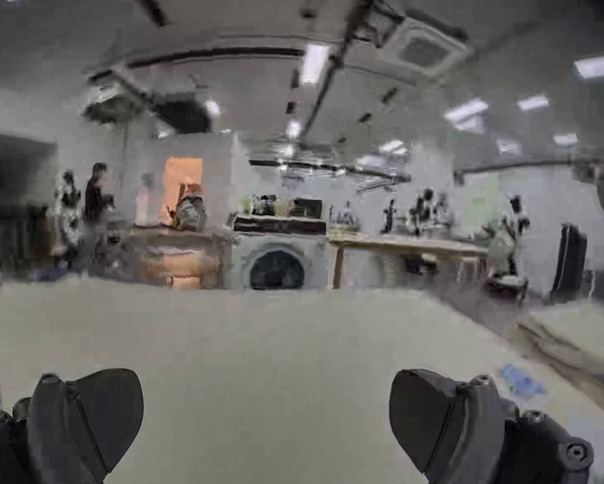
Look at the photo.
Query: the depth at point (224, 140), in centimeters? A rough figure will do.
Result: around 575 cm
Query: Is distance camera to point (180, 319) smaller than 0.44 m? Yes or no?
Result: no
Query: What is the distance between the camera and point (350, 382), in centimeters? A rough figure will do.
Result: around 41 cm
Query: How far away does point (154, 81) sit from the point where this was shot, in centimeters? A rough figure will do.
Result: around 447 cm
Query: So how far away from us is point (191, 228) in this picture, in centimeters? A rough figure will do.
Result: around 150 cm
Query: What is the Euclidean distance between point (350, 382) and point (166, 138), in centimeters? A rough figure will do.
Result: around 712 cm
